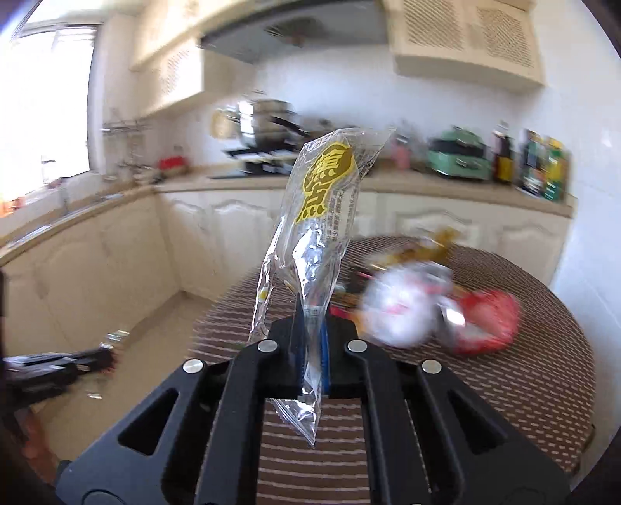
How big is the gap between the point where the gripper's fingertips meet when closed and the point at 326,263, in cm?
3.7

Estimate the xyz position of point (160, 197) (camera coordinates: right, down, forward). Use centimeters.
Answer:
(-87.4, -24.3, 116.6)

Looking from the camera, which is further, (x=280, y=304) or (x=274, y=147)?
(x=274, y=147)

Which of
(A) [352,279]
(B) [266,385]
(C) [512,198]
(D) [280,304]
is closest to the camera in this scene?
(B) [266,385]

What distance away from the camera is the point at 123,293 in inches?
38.13

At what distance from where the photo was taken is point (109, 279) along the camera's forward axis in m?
0.880

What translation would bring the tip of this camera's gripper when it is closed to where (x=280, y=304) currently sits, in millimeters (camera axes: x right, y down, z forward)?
(-41, 47, 170)

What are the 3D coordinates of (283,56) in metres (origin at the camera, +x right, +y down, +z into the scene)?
(-0.176, -1.130, 1.156)

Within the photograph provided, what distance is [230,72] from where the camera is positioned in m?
1.275

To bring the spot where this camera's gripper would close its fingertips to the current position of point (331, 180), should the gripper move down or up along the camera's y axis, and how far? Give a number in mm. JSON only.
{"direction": "up", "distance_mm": 66}

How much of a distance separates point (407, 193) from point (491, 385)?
0.659 meters

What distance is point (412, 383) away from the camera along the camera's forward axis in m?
0.062

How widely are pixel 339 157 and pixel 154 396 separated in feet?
0.436

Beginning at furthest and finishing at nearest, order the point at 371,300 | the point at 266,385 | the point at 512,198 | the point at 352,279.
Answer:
the point at 512,198
the point at 352,279
the point at 371,300
the point at 266,385

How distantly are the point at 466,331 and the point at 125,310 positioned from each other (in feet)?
4.734

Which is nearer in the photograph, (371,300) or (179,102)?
(371,300)

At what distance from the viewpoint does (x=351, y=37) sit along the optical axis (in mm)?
900

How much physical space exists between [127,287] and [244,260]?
709 millimetres

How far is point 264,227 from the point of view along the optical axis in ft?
3.216

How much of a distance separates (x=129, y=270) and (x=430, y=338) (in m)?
1.364

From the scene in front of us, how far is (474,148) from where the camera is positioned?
2.204 feet

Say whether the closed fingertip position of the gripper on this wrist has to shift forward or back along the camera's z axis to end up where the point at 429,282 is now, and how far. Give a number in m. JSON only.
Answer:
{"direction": "forward", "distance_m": 0.112}

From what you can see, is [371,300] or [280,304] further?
[280,304]

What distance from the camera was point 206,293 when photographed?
4.344 ft

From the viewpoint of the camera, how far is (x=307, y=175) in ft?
0.419

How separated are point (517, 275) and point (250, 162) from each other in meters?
1.160

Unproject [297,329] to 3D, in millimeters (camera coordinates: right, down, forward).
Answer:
(-6, 35, 89)
